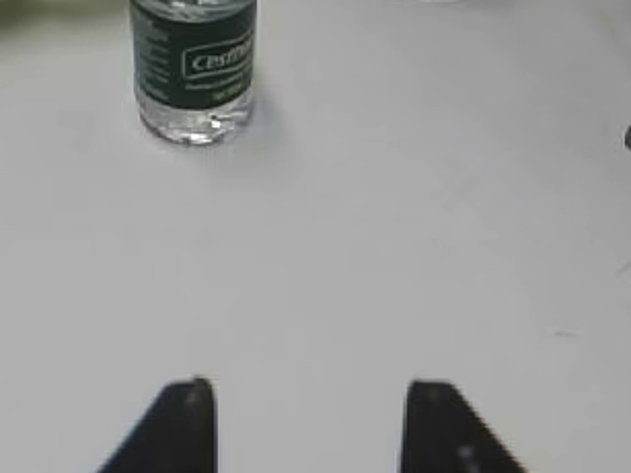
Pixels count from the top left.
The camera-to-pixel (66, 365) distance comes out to 411 mm.
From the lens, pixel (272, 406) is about 407 mm away.
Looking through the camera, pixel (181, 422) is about 105 mm away.
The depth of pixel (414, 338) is 434 mm.
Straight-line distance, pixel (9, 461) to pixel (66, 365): 45 mm.
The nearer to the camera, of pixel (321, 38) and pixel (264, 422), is pixel (264, 422).
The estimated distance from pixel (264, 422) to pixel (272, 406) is 8 mm.
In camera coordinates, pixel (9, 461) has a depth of 383 mm.
